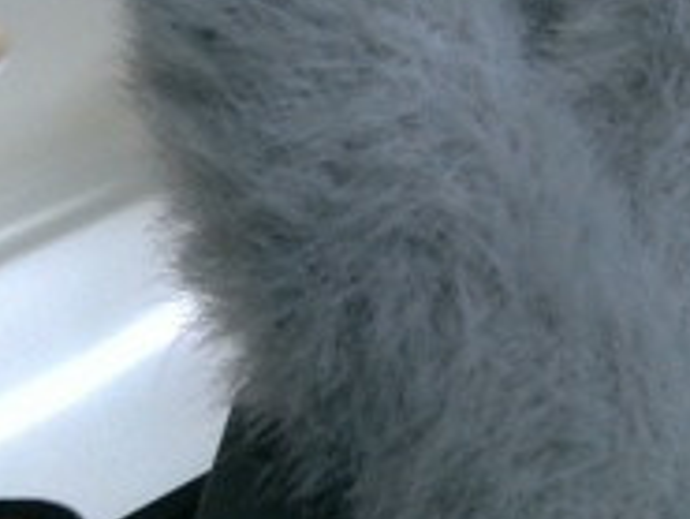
the spot at pixel (46, 296) or the spot at pixel (333, 502) in front	the spot at pixel (333, 502)
lens-to-spot at pixel (501, 487) distance	0.06 meters
depth reading for the spot at pixel (516, 416)	0.06 meters
viewer distance to the spot at pixel (169, 479)	0.26 meters
distance camera to the spot at pixel (46, 106)	0.28 meters
